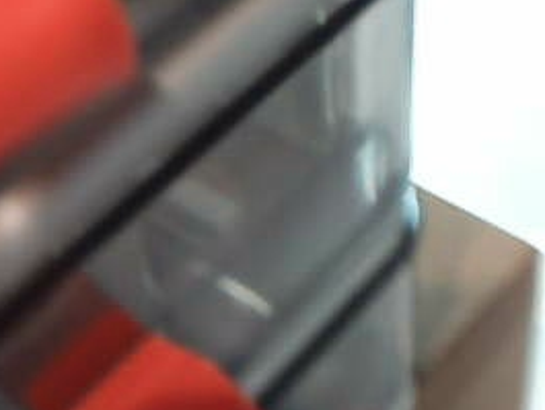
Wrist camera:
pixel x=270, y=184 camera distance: 12.0 cm
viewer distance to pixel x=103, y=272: 10.2 cm
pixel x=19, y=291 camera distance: 9.0 cm
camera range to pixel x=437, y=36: 40.0 cm
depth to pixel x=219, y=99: 9.9 cm
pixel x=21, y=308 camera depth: 9.2 cm
